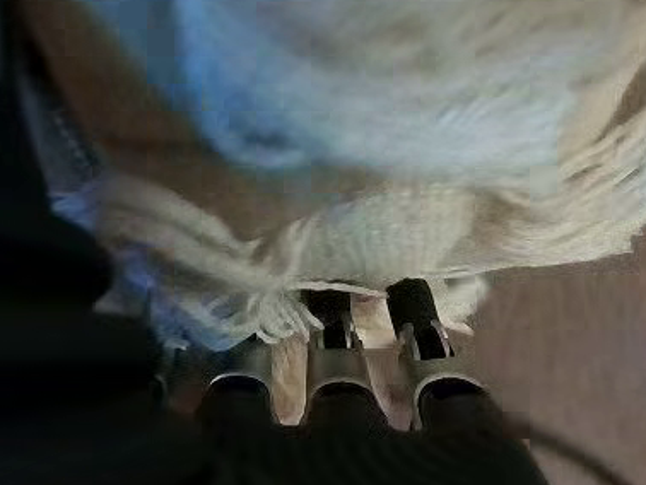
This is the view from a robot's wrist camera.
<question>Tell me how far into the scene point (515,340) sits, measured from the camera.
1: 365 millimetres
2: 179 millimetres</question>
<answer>1: 365 millimetres</answer>
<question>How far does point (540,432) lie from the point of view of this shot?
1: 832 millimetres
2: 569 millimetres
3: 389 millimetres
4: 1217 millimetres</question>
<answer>3: 389 millimetres</answer>
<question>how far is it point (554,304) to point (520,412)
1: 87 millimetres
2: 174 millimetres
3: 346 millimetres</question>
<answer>1: 87 millimetres</answer>
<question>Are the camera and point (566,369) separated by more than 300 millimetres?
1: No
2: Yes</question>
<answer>2: Yes</answer>
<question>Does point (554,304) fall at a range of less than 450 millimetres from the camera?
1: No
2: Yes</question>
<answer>2: Yes</answer>
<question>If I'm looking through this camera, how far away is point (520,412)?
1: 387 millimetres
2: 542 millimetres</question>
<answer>1: 387 millimetres</answer>
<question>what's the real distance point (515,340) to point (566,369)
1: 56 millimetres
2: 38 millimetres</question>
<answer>2: 38 millimetres</answer>
